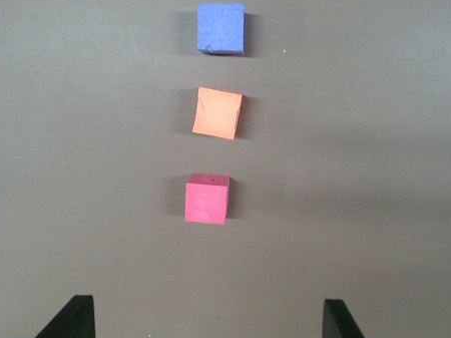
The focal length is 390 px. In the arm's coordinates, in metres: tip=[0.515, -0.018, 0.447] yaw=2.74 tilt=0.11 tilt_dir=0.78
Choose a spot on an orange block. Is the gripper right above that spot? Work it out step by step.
Orange block: at (217, 106)
Spot straight below the gripper: (239, 158)
Gap right in the picture ≈ -0.027 m
Gap up in the picture ≈ 0.082 m
Picture right, in the arm's axes = (cos(yaw), sin(yaw)) = (cos(2.74), sin(2.74)) = (-0.920, 0.391)
Picture up, in the arm's axes = (-sin(yaw), cos(yaw)) = (-0.391, -0.920)
Move = gap right × picture right + gap up × picture up = -0.027 × (-0.920, 0.391) + 0.082 × (-0.391, -0.920) = (-0.007, -0.086) m
Target = tip + move = (0.515, -0.018) + (-0.007, -0.086) = (0.508, -0.104) m
Distance to move = √((-0.007)² + (-0.086)²) = 0.086 m
Lined up (within 0.02 m)? 0.086 ≥ 0.02, so no
